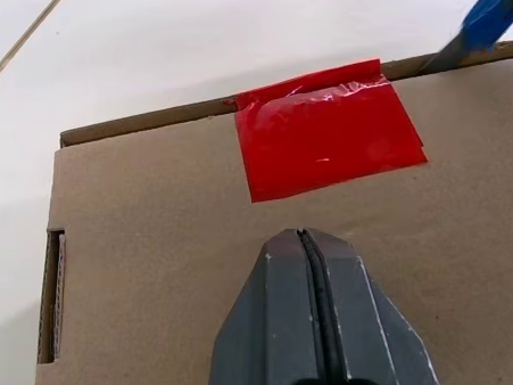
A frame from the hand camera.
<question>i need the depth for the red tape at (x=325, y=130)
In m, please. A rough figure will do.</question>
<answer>~0.12 m</answer>
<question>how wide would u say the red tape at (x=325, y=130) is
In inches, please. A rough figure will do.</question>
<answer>~2 in</answer>
